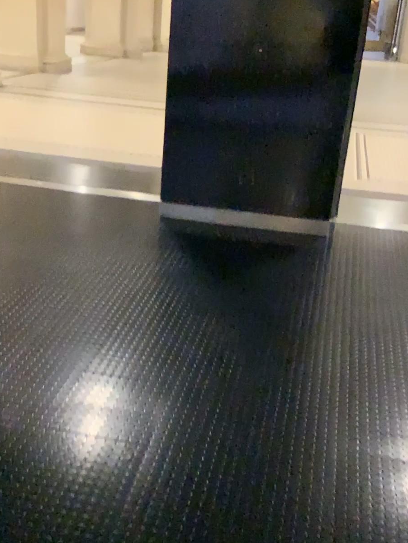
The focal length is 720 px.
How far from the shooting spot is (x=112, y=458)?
2262mm

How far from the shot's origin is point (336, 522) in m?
2.06

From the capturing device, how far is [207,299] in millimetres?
3380

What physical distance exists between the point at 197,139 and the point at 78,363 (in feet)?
6.24

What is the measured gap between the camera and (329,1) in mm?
3899

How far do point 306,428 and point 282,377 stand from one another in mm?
328

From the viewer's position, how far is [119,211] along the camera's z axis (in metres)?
4.43

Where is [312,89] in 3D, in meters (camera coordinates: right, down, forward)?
(0.60, -1.01, 4.06)

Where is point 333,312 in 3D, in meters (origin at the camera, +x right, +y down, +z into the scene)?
(0.59, 0.19, 3.32)

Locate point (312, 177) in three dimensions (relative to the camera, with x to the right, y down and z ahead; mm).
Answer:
(640, -555, 4290)

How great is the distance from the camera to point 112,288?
3.40 meters

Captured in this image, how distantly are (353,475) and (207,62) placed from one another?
2.59 meters

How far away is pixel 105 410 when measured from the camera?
2490 mm

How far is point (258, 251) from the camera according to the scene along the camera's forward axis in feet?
13.1

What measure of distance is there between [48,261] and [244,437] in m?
1.66

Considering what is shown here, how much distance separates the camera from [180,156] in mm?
4305

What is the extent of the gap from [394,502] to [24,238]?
8.23 ft

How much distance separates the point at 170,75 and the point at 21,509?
9.06 ft
